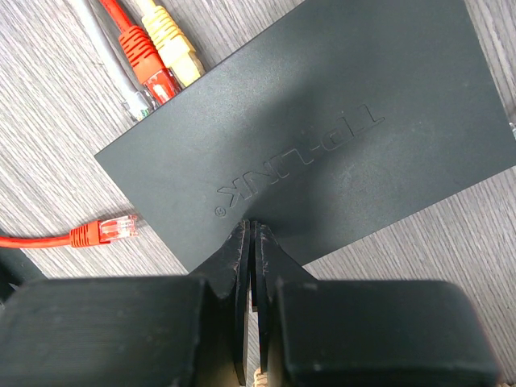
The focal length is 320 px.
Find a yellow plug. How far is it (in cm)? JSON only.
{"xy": [176, 50], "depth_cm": 13.5}
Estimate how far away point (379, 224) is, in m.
0.147
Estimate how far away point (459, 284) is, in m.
0.190
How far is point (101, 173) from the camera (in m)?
0.177
